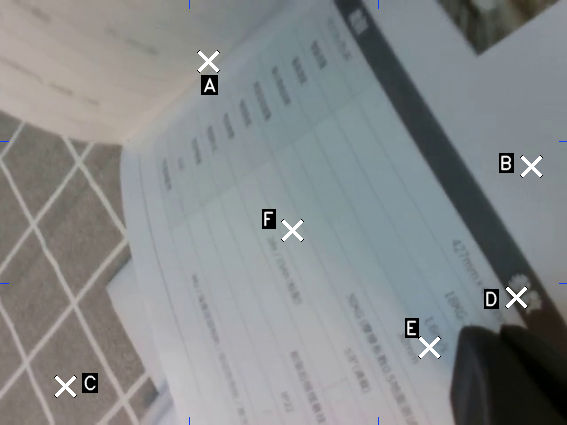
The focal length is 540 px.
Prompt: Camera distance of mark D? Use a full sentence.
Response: Mark D has a depth from the camera of 13.2 cm.

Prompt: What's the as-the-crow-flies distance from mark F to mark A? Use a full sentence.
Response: In the real scene, mark F and mark A are separated by 7.0 cm, point to point.

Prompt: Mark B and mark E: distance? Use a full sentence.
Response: The straight-line distance between mark B and mark E is 5.3 cm.

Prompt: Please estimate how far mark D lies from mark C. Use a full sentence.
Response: The distance separating mark D and mark C is roughly 18.1 cm.

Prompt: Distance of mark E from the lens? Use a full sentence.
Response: From the look of it, mark E is 14.1 cm from the camera.

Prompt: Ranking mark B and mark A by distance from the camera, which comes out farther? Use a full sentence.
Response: Of mark B and mark A, the one with the larger depth is mark A.

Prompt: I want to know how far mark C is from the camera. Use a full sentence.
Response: The distance from the camera to mark C is 22.5 cm.

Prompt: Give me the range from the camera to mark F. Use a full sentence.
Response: Measured from the camera, mark F is 16.6 cm away.

